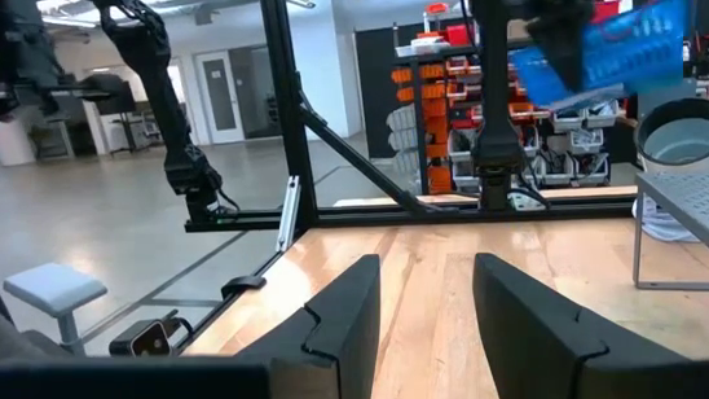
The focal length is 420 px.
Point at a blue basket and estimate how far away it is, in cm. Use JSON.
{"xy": [634, 42], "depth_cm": 37.0}
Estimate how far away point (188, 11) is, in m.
4.736
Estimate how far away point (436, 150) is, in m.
2.683
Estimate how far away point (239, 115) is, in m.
4.982
